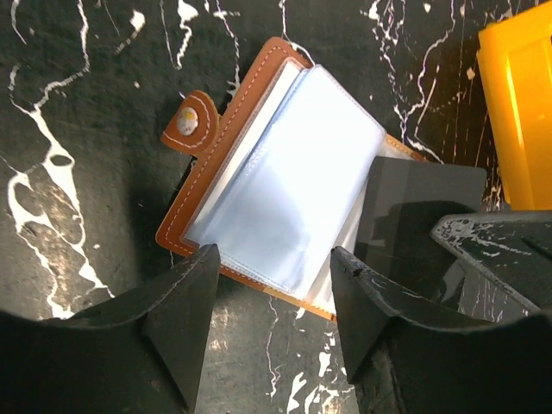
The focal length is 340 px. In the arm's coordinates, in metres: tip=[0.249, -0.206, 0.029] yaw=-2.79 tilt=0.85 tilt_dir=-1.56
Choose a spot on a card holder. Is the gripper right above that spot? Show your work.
Card holder: at (271, 191)
Going straight down, the gripper lands at: (266, 250)
Gap right in the image ≈ 0.001 m
Gap up in the image ≈ 0.028 m
Image right, in the arm's axes = (cos(yaw), sin(yaw)) = (cos(-2.79), sin(-2.79)) = (-0.939, -0.344)
Image up, in the arm's axes = (-sin(yaw), cos(yaw)) = (0.344, -0.939)
Move = gap right × image right + gap up × image up = 0.001 × (-0.939, -0.344) + 0.028 × (0.344, -0.939) = (0.009, -0.027) m
New position = tip + move = (0.249, -0.206) + (0.009, -0.027) = (0.258, -0.233) m
Length of the move = √(0.009² + (-0.027)²) = 0.028 m
Lined up (within 0.02 m)? 0.028 ≥ 0.02, so no
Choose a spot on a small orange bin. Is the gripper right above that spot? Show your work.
Small orange bin: at (514, 56)
Going straight down, the gripper lands at: (266, 250)
Gap right in the image ≈ 0.121 m
Gap up in the image ≈ 0.096 m
Image right, in the arm's axes = (cos(yaw), sin(yaw)) = (cos(-2.79), sin(-2.79)) = (-0.939, -0.344)
Image up, in the arm's axes = (-sin(yaw), cos(yaw)) = (0.344, -0.939)
Move = gap right × image right + gap up × image up = 0.121 × (-0.939, -0.344) + 0.096 × (0.344, -0.939) = (-0.081, -0.132) m
New position = tip + move = (0.249, -0.206) + (-0.081, -0.132) = (0.168, -0.338) m
Length of the move = √((-0.081)² + (-0.132)²) = 0.155 m
Lined up (within 0.02 m)? 0.155 ≥ 0.02, so no
